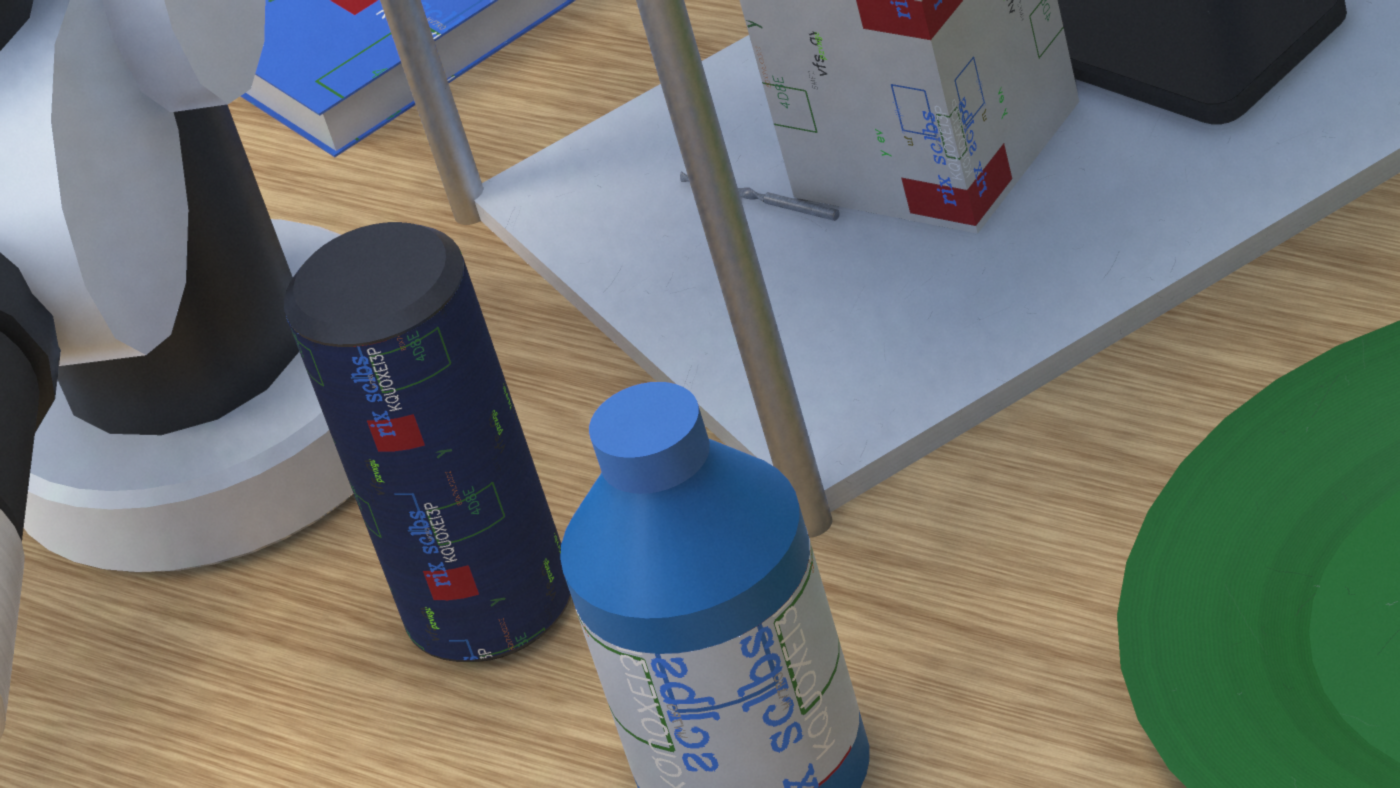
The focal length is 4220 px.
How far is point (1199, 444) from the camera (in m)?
1.24
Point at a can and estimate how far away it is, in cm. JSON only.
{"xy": [429, 439], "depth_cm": 120.5}
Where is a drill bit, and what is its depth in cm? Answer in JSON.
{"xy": [785, 202], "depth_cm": 138.3}
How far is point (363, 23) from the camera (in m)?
1.51
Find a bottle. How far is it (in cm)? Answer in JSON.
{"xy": [707, 608], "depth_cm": 112.0}
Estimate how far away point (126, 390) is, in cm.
131.8
